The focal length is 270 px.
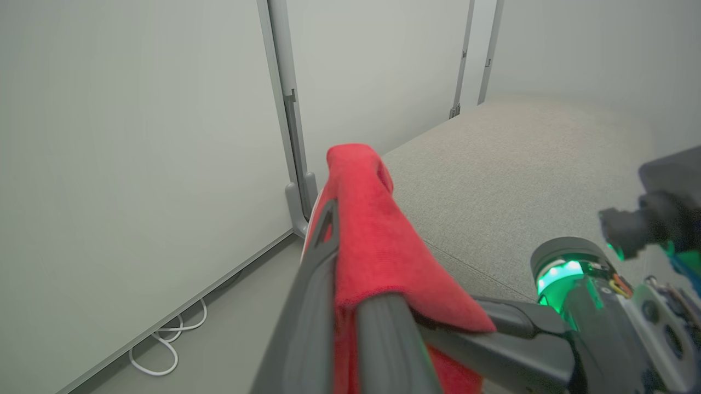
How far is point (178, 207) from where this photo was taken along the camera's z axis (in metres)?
0.577

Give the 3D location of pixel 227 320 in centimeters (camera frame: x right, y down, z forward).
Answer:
(-32.9, 35.2, 70.1)

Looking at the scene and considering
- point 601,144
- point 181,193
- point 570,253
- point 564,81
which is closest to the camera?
point 570,253

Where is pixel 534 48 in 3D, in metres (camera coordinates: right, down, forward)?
(0.824, -0.628, 1.164)

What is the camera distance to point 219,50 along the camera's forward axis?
1.776ft

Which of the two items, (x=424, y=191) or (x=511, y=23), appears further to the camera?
(x=511, y=23)

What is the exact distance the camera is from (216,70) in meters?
0.549

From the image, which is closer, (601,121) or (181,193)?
(181,193)

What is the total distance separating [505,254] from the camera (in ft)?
1.270

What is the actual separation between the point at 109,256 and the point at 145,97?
31.6cm

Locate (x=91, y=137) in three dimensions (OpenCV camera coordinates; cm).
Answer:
(-43.5, -8.7, 42.8)

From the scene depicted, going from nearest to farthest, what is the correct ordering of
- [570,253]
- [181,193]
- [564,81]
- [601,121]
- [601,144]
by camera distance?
[570,253]
[181,193]
[601,144]
[601,121]
[564,81]

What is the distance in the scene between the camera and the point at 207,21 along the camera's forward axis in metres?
0.508

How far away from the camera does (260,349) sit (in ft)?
2.039

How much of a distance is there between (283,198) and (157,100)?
40.9cm

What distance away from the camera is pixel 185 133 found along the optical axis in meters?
0.543

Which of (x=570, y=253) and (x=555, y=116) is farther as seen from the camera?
(x=555, y=116)

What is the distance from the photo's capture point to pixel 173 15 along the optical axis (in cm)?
46.2

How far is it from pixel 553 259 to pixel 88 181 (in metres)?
0.644

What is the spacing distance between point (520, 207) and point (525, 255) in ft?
0.342

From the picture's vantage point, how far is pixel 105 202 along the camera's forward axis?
471 mm

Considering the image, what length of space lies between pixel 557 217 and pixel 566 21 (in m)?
1.092

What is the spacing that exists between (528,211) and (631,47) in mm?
1056
